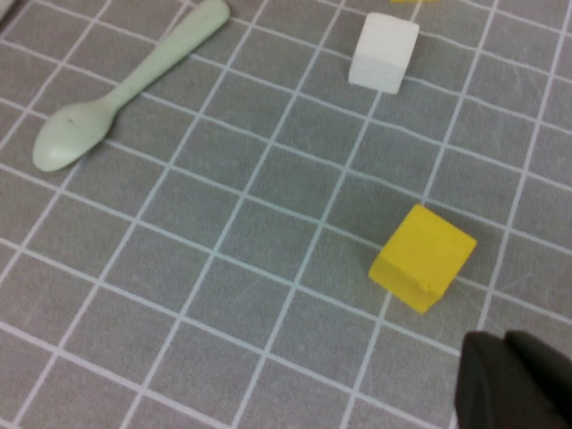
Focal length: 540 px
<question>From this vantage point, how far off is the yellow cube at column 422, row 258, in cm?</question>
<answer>Approximately 25.9 centimeters.</answer>
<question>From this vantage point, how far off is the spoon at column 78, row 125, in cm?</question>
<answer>Approximately 30.6 centimeters.</answer>
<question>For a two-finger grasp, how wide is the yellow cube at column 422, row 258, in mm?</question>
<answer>Approximately 34 millimeters.</answer>
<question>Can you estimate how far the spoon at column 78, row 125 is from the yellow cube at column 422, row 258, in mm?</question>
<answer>Approximately 201 millimeters.</answer>
